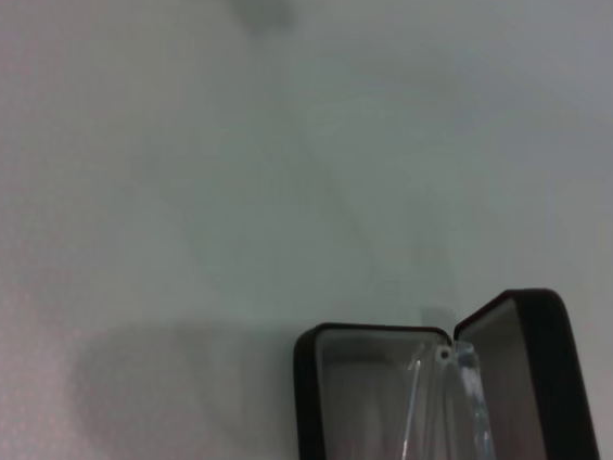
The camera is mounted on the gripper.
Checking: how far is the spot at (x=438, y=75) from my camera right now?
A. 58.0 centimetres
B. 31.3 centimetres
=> B
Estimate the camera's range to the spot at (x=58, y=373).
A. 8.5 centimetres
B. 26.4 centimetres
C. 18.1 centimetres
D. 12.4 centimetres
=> C
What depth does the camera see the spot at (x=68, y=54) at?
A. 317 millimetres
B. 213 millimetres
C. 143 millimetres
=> B
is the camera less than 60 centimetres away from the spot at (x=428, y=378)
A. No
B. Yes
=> B
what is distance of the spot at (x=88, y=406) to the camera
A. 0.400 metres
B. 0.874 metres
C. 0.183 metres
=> C
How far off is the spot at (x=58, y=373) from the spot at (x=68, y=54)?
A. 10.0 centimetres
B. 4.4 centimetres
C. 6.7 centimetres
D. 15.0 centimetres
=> A
